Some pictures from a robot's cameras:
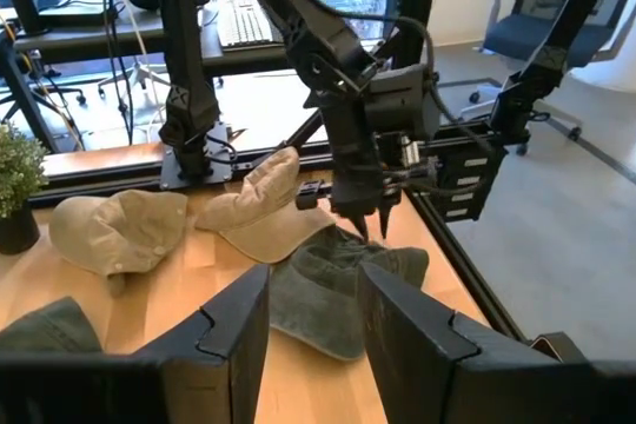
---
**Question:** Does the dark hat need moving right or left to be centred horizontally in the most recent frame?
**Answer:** Right

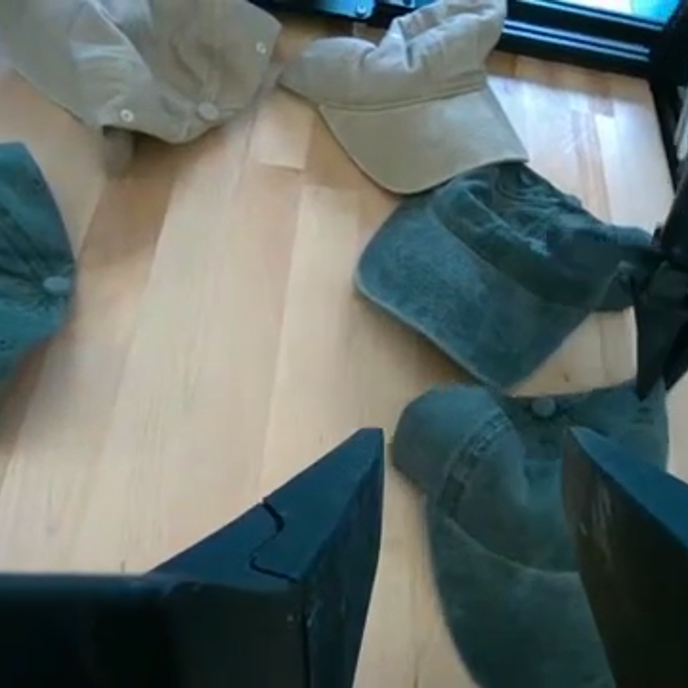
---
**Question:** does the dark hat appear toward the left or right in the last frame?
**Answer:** Right

